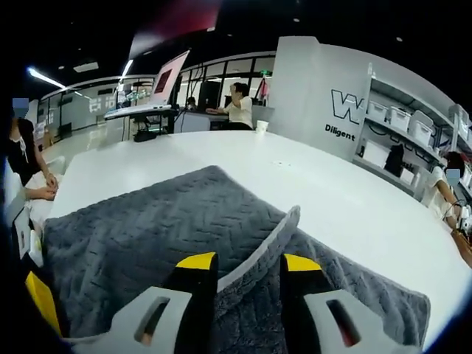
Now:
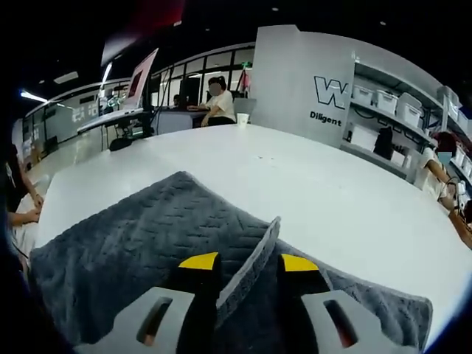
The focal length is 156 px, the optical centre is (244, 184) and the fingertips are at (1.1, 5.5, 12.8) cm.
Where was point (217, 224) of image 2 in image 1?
[249, 210]
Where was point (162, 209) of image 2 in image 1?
[197, 195]
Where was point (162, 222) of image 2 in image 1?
[199, 205]
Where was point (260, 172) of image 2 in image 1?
[278, 176]
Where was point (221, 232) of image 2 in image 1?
[252, 217]
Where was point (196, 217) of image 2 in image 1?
[229, 203]
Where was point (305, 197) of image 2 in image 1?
[319, 201]
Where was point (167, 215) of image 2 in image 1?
[202, 200]
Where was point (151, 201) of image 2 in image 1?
[186, 187]
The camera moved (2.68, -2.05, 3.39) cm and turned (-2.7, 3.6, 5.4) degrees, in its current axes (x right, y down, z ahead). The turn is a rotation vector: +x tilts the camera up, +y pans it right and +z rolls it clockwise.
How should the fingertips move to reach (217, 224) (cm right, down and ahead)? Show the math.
In image 1: (249, 210)
Lens distortion: small
Corrected for the turn = (249, 210) rotated by (2.7, -3.6, -5.4) degrees = (241, 202)
Parallax in x = 241 - 217 = 24 px
Pixels from centre = 241 - 244 = -3 px
Depth = (focal length * move right - pixels from centre * move ahead) / parallax = (156 * 2.68 - (-3) * 3.39) / 24 = (418.08 - (-10.17)) / 24 = 428.25 / 24 = 17.8 cm
Right of the camera: about -3.2 cm
Down from the camera: about 4.7 cm
From the fingertips = (right, down, depth) - fingertips = (-3.2, 4.7, 17.8) - (1.1, 5.5, 12.8) = (-4.3, -0.8, 5.0) cm
Between the fingers? no
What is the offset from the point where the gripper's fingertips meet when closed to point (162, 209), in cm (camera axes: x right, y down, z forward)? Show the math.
In image 1: (197, 195)
Lens distortion: too large to triangulate
Depth by eye: about 18.1 cm
Right of the camera: about -10.7 cm
Down from the camera: about 3.3 cm
From the fingertips = (right, down, depth) - fingertips = (-10.7, 3.3, 18.1) - (1.1, 5.5, 12.8) = (-11.8, -2.2, 5.3) cm
Between the fingers? no
